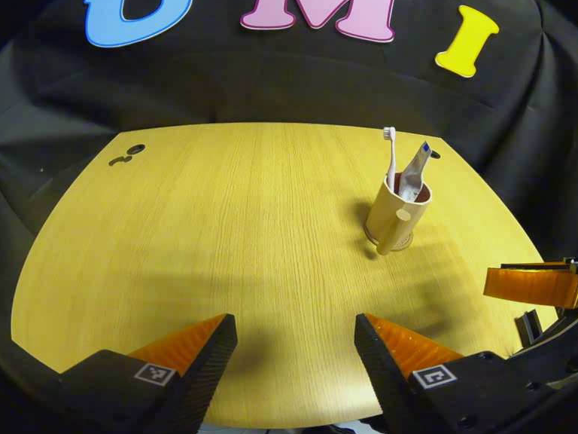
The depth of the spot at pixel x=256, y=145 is 56cm.
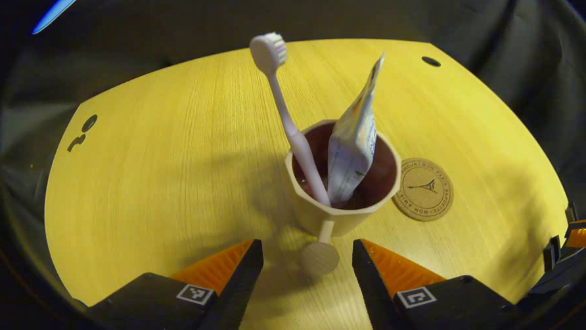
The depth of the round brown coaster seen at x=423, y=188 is 22cm.
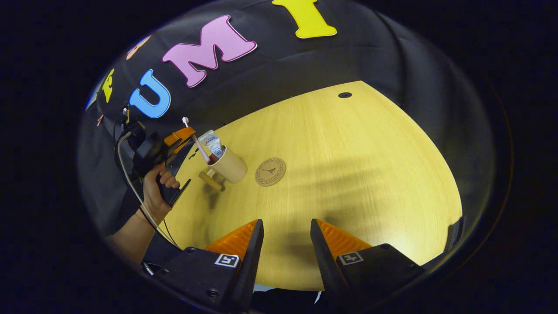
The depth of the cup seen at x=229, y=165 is 35cm.
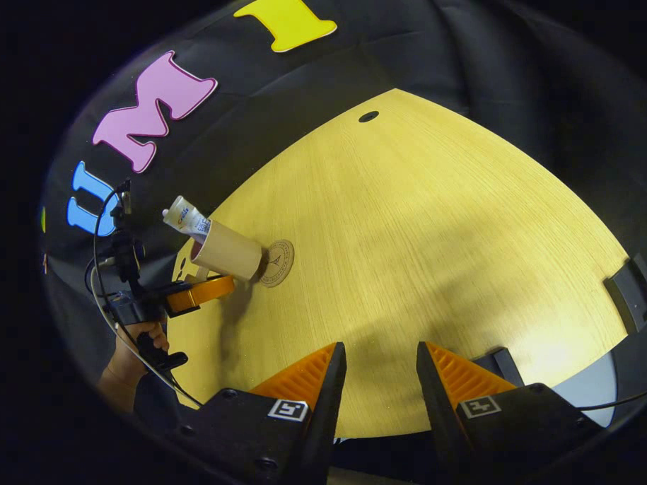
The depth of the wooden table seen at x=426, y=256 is 23cm.
